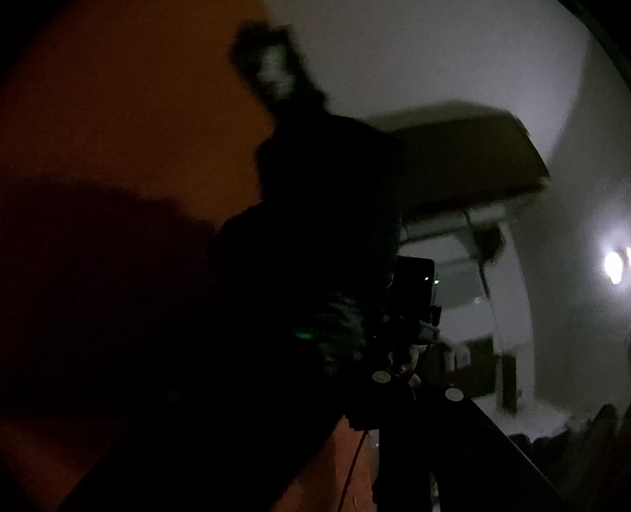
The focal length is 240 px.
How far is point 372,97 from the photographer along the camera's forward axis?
3.343ft

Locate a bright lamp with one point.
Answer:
(613, 268)

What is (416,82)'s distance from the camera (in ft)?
2.971

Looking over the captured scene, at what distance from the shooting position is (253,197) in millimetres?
210

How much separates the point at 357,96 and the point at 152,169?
4.090 ft

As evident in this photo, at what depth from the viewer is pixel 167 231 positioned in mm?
114

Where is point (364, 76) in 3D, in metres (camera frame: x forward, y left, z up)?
(0.883, -0.242, 0.901)

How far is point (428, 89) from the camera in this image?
936 millimetres

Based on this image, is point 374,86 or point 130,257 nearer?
point 130,257

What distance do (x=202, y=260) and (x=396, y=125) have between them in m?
1.473

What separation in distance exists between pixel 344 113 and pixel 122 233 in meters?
1.319

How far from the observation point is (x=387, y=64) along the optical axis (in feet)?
2.653

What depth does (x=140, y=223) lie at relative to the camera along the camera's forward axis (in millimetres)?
97

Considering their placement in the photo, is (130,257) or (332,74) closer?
(130,257)

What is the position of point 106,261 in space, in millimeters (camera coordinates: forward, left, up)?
(77, 89, 2)

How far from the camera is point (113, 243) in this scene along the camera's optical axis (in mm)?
81

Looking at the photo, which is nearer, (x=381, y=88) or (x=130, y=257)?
(x=130, y=257)
